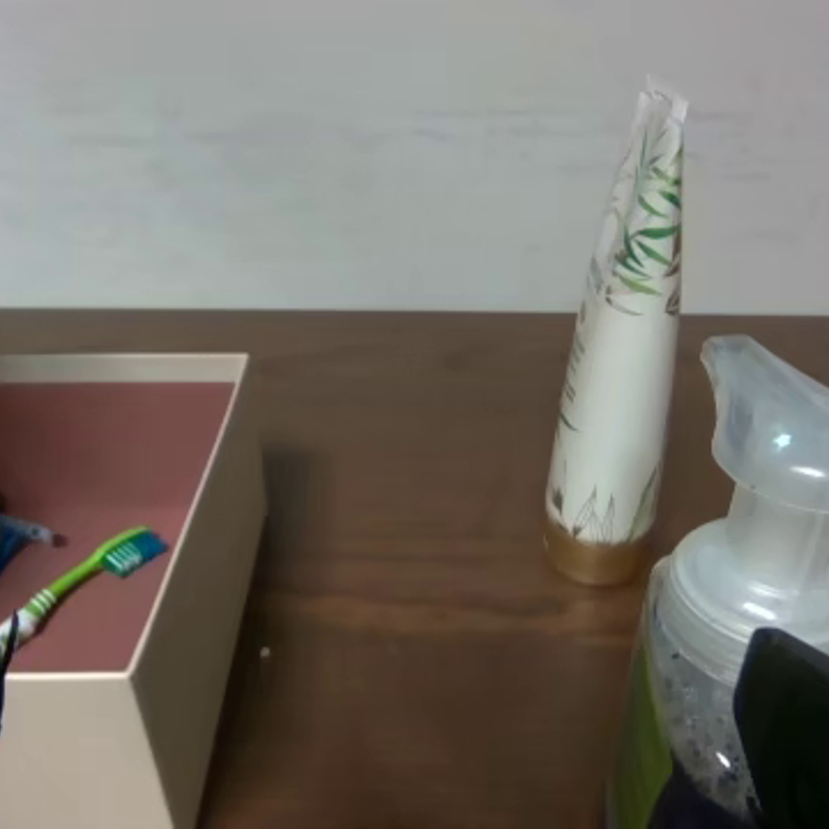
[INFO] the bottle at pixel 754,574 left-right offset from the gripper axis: 8.4 cm right
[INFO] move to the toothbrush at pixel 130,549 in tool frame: 11.5 cm left, then 13.9 cm down, then 22.7 cm forward
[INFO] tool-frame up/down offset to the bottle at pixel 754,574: 2.8 cm down
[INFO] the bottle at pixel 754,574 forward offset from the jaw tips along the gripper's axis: 6.0 cm
